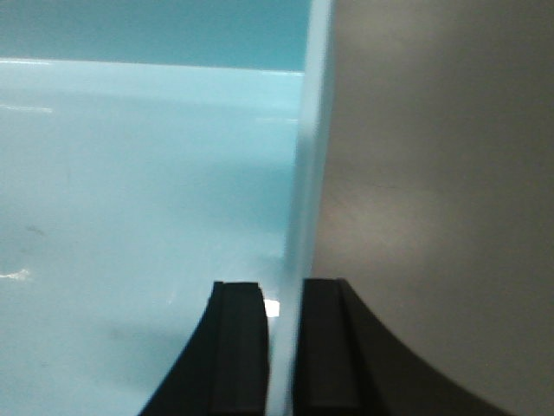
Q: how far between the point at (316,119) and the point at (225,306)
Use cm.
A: Roughly 5.4 cm.
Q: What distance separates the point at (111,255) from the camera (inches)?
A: Roughly 7.4 in.
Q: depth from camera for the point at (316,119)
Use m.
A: Roughly 0.115 m.
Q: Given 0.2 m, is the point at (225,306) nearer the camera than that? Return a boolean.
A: True
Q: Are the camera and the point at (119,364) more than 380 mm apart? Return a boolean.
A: False
